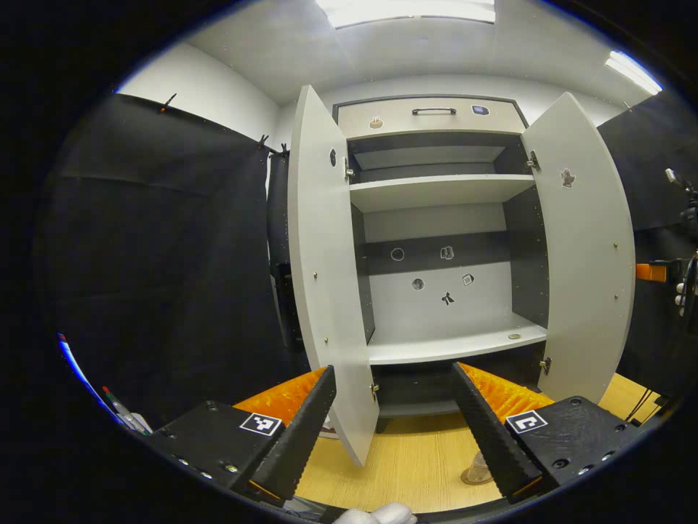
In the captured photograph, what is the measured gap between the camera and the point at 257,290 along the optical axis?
1029 millimetres

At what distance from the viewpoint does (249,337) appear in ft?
3.06

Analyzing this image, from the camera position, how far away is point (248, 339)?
92.2 cm

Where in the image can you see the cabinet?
(438,116)

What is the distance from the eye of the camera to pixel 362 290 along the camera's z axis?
0.56 metres

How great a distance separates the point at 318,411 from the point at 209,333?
0.88 metres

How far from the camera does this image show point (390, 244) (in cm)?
70.6

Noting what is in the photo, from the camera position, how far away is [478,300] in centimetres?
65.2

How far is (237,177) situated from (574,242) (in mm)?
1213

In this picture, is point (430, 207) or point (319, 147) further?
point (430, 207)

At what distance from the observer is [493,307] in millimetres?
640

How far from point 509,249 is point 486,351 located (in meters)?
0.40

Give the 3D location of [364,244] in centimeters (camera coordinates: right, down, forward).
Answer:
(4.5, -6.0, 68.5)

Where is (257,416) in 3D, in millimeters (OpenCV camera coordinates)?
(-45, 75, 75)

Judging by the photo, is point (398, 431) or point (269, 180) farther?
point (269, 180)

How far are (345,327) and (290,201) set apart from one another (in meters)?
0.23

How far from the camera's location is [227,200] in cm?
88.6

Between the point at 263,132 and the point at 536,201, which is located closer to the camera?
the point at 536,201
